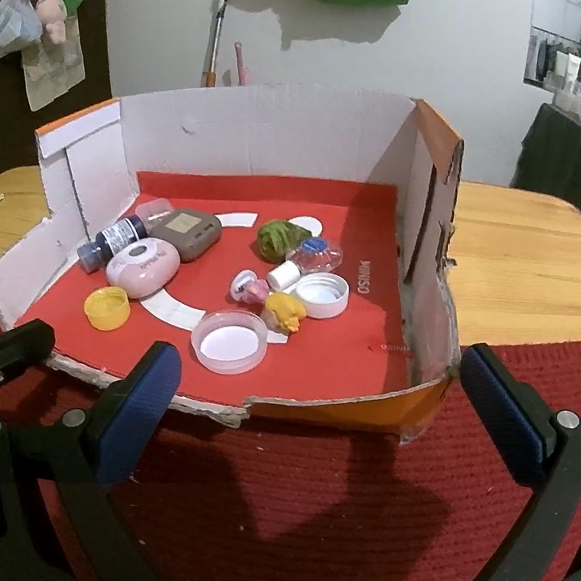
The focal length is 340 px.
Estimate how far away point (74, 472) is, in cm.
4.3
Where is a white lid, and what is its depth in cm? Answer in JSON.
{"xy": [322, 293], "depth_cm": 20.6}
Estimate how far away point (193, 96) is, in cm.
26.5
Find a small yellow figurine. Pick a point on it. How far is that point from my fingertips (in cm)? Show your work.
Where the fingertips would meet: at (321, 342), depth ≈ 12.9 cm
Small yellow figurine: at (282, 310), depth ≈ 18.0 cm
Ahead = object depth − fingertip depth = 18.0 − 12.9 = 5.1 cm
Right of the fingertips ≈ -2.0 cm
Down from the fingertips ≈ -0.3 cm
Total distance = √(ahead² + right² + down²) = √(5.1² + (-2.0)² + (-0.3)²) = 5.5 cm
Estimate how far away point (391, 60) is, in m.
1.047
